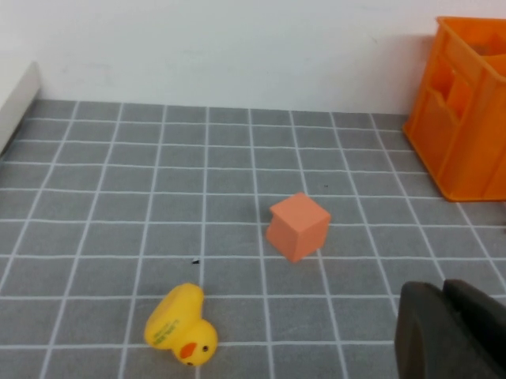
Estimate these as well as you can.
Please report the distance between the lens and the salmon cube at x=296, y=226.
14.8 inches.

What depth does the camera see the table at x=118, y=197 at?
17.6 inches.

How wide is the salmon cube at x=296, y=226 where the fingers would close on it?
2.2 inches.

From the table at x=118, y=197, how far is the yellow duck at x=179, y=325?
7.3 inches.

